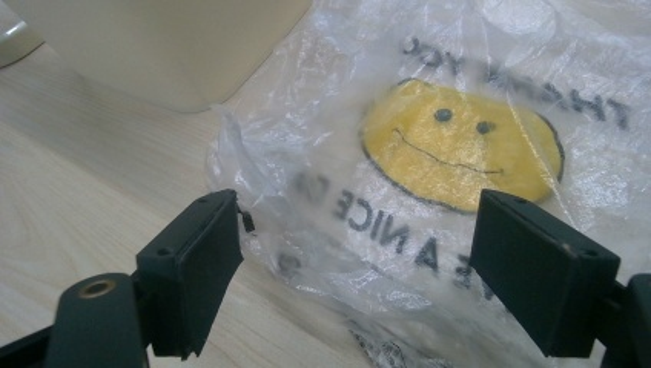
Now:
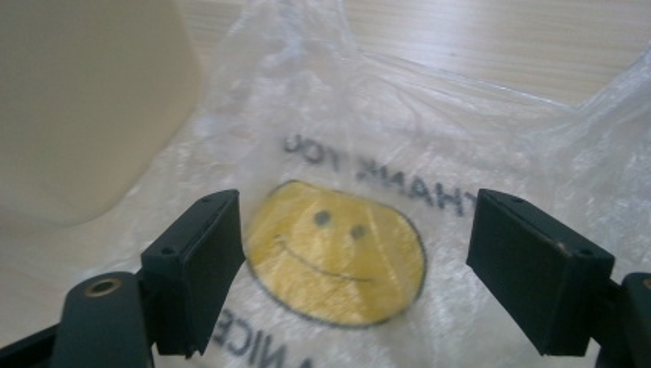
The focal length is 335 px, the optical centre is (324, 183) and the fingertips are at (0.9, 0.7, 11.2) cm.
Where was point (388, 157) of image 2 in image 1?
[516, 62]
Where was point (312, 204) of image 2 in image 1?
[432, 102]
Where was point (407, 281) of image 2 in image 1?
[541, 175]
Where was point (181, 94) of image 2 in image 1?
out of view
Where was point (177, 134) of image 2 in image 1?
[297, 26]
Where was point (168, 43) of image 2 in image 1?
out of view
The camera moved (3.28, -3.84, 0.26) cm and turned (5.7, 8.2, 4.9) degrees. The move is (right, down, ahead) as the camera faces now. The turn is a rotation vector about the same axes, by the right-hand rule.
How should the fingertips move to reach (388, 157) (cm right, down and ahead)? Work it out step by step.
Match in image 1: (516, 62)
Lens distortion: small
Without the rotation = (516, 62) rotated by (-5.7, -8.2, -4.9) degrees = (444, 93)
Disparity in y = 93 - 157 = -64 px
Pixels from centre = 93 - 183 = -90 px
Depth = (focal length * move down - pixels from centre * move ahead) / disparity = (335 * (-3.84) - (-90) * 0.26) / (-64) = (-1286.4 - (-23.4)) / (-64) = -1263 / (-64) = 19.7 cm
Right of the camera = (x - centre x) * depth / focal length = (388 - 324) * 19.7 / 335 = 3.8 cm
Down from the camera = (y - centre y) * depth / focal length = (157 - 183) * 19.7 / 335 = -1.5 cm
Offset = (right, down, depth) - fingertips = (3.8, -1.5, 19.7) - (0.9, 0.7, 11.2) = (2.9, -2.2, 8.5) cm
Would closing now pinch that exact spot? no
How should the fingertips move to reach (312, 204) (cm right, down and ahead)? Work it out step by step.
Match in image 1: (432, 102)
Lens distortion: small
Without the rotation = (432, 102) rotated by (-5.7, -8.2, -4.9) degrees = (374, 132)
Disparity in y = 132 - 204 = -72 px
Pixels from centre = 132 - 183 = -51 px
Depth = (focal length * move down - pixels from centre * move ahead) / disparity = (335 * (-3.84) - (-51) * 0.26) / (-72) = (-1286.4 - (-13.26)) / (-72) = -1273.14 / (-72) = 17.7 cm
Right of the camera = (x - centre x) * depth / focal length = (312 - 324) * 17.7 / 335 = -0.6 cm
Down from the camera = (y - centre y) * depth / focal length = (204 - 183) * 17.7 / 335 = 1.1 cm
Offset = (right, down, depth) - fingertips = (-0.6, 1.1, 17.7) - (0.9, 0.7, 11.2) = (-1.5, 0.4, 6.5) cm
Would closing now pinch that exact spot? no
